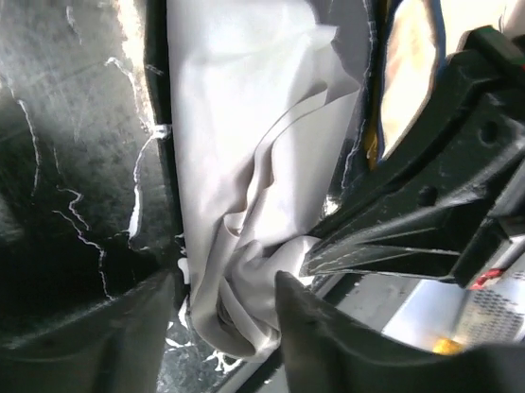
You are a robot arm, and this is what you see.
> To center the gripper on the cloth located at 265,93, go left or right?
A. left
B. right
B
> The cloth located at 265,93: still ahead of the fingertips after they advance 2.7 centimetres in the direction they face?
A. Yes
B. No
A
